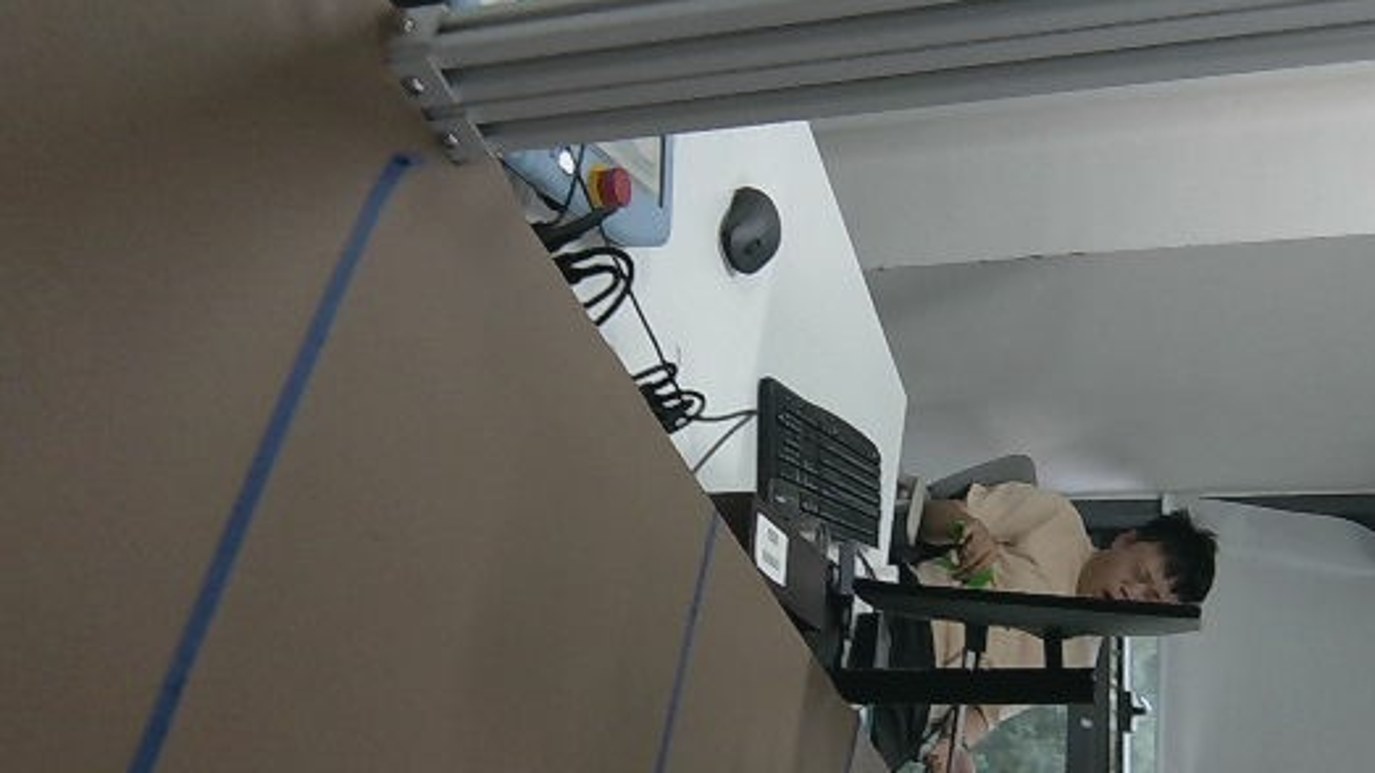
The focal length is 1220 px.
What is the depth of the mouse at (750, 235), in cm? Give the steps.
Real size ~ 8.6 cm
Endpoints: (750, 187), (750, 272)
Apparent size = 272 - 187 = 85 px
Depth = focal length * real size / apparent size = 1220 * 8.6 / 85 = 123.4 cm
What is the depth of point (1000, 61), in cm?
50.0
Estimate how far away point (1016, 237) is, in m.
2.485
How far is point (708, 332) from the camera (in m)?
1.170
